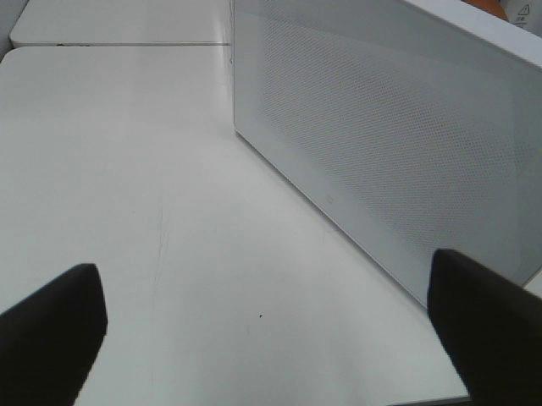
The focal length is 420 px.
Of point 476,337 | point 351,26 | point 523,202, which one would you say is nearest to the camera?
point 476,337

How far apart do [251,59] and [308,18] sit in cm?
11.2

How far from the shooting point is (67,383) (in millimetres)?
100

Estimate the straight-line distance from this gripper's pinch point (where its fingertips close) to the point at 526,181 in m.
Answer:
0.210

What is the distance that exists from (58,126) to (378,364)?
18.65 inches

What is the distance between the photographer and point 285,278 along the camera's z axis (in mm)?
415

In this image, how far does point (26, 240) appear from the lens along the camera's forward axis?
430mm

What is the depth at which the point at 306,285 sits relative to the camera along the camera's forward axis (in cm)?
41.1

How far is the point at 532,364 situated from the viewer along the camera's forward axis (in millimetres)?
79

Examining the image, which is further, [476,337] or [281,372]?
[281,372]

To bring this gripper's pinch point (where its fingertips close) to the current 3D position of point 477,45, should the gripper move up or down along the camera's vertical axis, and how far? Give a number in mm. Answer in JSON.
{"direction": "up", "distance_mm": 113}

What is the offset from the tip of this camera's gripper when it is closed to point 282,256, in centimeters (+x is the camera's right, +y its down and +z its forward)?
(1.4, 4.3, 31.1)

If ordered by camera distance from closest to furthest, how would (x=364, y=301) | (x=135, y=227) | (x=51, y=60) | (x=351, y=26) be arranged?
(x=351, y=26) < (x=364, y=301) < (x=135, y=227) < (x=51, y=60)

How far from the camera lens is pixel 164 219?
1.498 ft

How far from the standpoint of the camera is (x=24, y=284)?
0.397 meters

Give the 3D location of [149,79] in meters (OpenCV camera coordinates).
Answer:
(-0.181, -0.160, 0.635)

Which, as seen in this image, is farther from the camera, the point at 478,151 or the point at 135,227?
the point at 135,227

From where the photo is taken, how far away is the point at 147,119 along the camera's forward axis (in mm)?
570

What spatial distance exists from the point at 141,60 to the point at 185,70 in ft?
0.244

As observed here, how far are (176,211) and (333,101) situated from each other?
214mm

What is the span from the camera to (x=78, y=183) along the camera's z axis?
48.6 centimetres

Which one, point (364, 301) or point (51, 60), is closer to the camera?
point (364, 301)

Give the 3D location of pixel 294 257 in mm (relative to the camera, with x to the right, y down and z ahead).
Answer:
(26, 76, 432)

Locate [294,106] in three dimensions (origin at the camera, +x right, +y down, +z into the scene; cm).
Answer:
(2.5, -7.7, 41.6)

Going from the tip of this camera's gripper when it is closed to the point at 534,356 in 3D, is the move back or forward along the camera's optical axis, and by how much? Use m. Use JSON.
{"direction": "back", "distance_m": 0.042}

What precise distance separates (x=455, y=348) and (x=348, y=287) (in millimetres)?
310

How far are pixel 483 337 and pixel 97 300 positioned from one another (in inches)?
3.90
